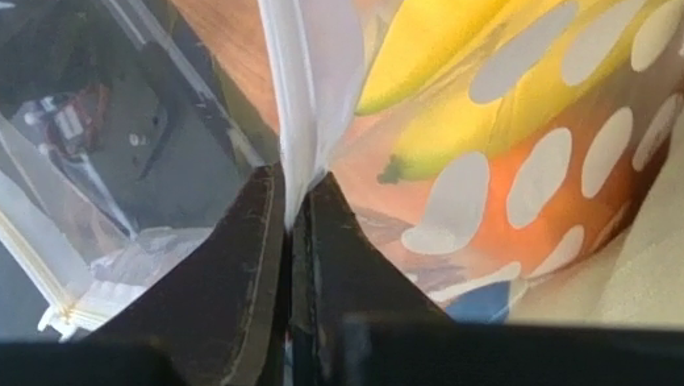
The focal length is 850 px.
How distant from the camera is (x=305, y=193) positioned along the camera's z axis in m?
0.124

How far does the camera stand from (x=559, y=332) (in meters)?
0.035

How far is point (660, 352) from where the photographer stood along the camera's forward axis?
0.035 metres

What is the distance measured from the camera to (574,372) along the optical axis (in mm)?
35

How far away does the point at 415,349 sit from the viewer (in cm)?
3.5

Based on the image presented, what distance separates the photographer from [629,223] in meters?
0.269
